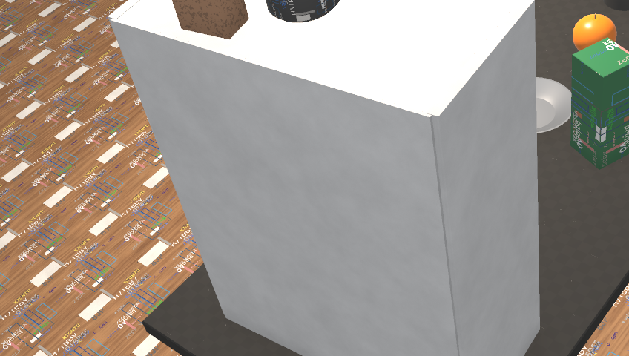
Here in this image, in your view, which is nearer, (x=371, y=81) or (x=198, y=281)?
(x=371, y=81)

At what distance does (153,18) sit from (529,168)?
1.507 ft

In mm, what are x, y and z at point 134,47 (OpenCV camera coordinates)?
(-203, -147, 1069)

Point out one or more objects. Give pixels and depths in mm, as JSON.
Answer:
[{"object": "box", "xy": [600, 102], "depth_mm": 1428}]

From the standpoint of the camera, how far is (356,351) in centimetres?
125.1

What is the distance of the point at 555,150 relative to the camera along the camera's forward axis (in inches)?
61.78

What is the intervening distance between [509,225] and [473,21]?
26.6cm

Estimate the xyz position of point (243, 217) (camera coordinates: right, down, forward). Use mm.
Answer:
(-89, 50, 1186)

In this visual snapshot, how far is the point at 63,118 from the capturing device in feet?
9.47

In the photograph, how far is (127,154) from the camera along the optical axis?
271.0 centimetres

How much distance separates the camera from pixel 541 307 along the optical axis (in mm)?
1349

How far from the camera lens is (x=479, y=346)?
3.715 ft

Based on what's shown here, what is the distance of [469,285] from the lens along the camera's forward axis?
1.04m

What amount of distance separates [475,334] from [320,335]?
0.25 meters

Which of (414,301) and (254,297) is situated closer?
(414,301)

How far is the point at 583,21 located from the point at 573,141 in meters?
0.27

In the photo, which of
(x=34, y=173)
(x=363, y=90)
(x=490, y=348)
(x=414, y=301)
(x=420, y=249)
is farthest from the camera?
(x=34, y=173)

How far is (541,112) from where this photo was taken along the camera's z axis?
1.64 metres
